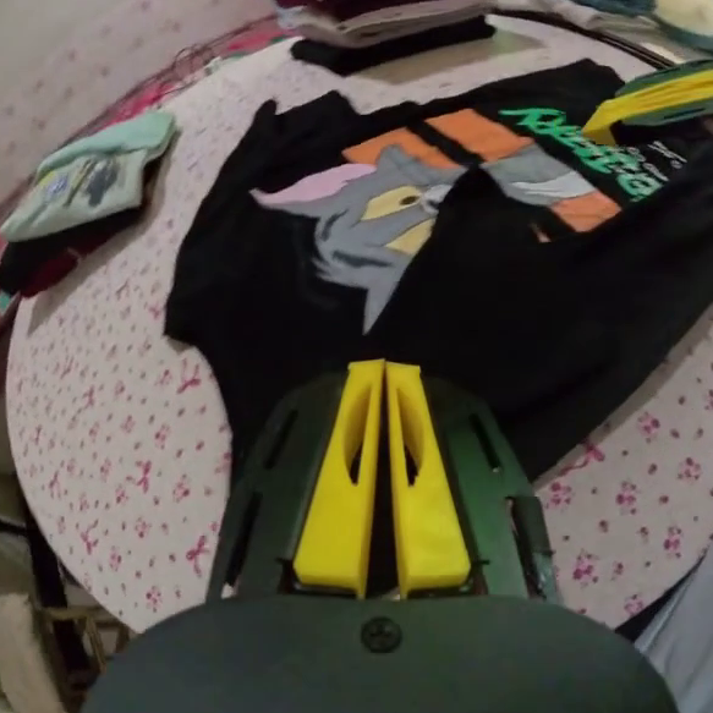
**Question:** Looking at this photo, is the surface at 604,409 or the surface at 413,158 farther from where the picture was taken?
a) the surface at 413,158 b) the surface at 604,409
**Answer:** a

**Question:** Looking at this photo, is the surface at 203,579 or the surface at 330,66 farther from where the picture was taken?
a) the surface at 203,579 b) the surface at 330,66
**Answer:** b

**Question:** Looking at this photo, is the surface at 465,176 or the surface at 664,374 farther from where the picture was taken?
a) the surface at 664,374 b) the surface at 465,176
**Answer:** b

**Question:** Depth reading at the surface at 362,204?
a) 3 centimeters b) 15 centimeters c) 7 centimeters d) 33 centimeters
**Answer:** d

